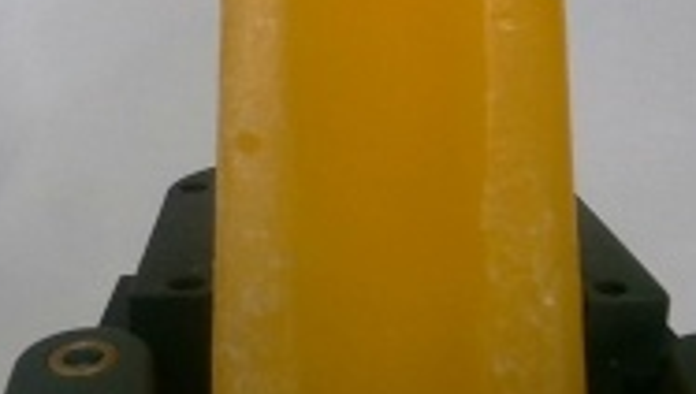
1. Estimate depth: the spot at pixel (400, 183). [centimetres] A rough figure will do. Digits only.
8
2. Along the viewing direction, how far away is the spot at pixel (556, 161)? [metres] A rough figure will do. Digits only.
0.08
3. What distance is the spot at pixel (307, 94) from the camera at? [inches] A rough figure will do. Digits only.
3
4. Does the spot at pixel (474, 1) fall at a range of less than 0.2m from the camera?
Yes.
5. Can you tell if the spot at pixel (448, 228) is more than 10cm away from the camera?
No.
